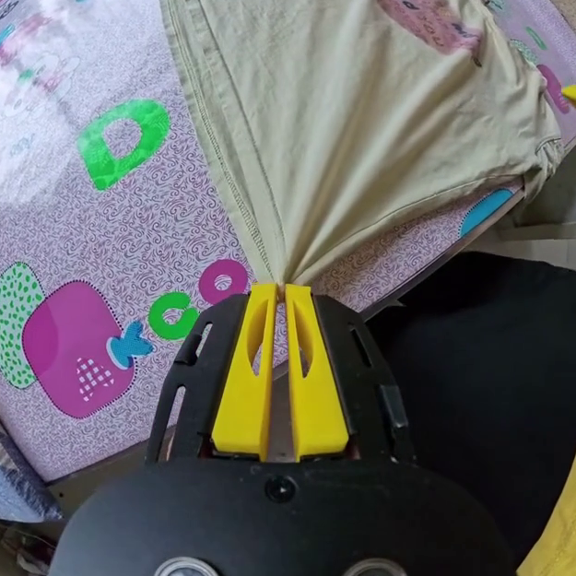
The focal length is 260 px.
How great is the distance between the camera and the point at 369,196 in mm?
208

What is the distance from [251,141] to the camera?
0.205m

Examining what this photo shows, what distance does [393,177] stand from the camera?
0.705 ft

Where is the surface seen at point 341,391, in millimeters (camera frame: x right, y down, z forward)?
(16, 32, 75)

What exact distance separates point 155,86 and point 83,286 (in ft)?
0.678

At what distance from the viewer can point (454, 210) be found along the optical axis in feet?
0.759

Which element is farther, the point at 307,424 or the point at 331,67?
the point at 331,67

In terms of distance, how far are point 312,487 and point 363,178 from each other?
0.707 feet

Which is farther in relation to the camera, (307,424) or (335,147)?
(335,147)

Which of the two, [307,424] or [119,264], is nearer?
[307,424]

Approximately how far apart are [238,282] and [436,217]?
0.202 meters

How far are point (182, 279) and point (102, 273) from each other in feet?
0.259

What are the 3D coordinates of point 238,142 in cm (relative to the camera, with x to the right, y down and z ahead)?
(-4.4, -12.8, 20.5)

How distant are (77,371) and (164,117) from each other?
26.1cm

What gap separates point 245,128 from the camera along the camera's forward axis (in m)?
0.204

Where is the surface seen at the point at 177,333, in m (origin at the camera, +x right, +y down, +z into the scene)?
(-0.096, 0.039, 0.211)

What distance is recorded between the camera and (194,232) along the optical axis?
0.677 feet

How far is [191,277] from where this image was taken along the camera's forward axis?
0.209m

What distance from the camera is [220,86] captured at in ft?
0.655

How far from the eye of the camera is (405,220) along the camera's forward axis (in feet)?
0.729

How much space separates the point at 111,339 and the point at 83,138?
0.203m
